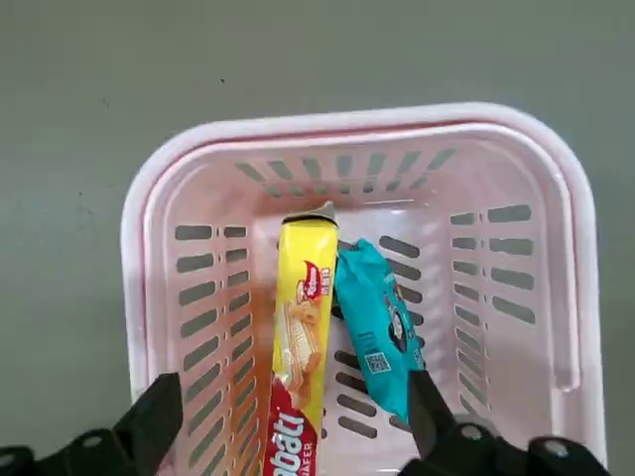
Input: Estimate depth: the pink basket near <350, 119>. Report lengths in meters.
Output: 0.158
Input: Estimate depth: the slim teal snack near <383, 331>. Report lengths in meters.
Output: 0.262
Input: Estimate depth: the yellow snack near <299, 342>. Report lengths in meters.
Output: 0.217
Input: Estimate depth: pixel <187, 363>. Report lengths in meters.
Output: 0.195
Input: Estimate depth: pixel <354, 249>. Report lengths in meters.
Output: 0.296
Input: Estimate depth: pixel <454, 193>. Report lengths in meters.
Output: 0.252
